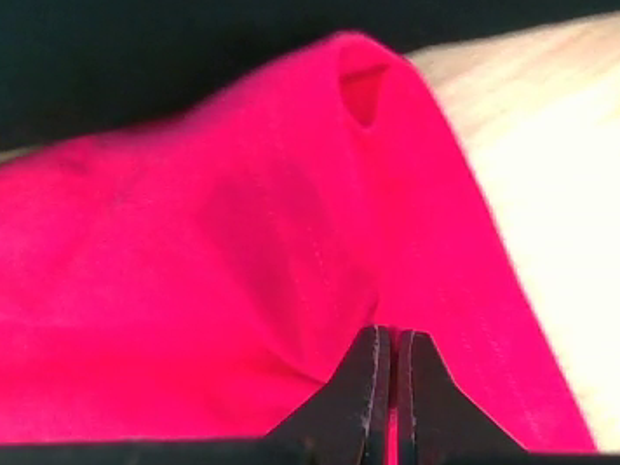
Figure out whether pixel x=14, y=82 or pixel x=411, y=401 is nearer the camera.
pixel x=411, y=401

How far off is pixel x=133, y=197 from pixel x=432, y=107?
about 7.7 centimeters

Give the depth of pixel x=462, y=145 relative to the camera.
about 18.5 centimeters

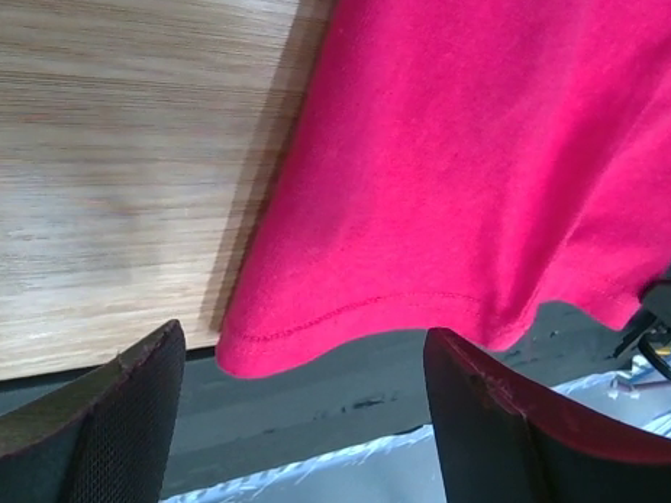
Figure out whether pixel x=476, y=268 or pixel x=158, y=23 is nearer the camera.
pixel x=158, y=23

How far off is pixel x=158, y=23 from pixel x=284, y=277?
about 8.2 centimeters

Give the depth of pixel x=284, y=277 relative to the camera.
about 17.0 centimeters

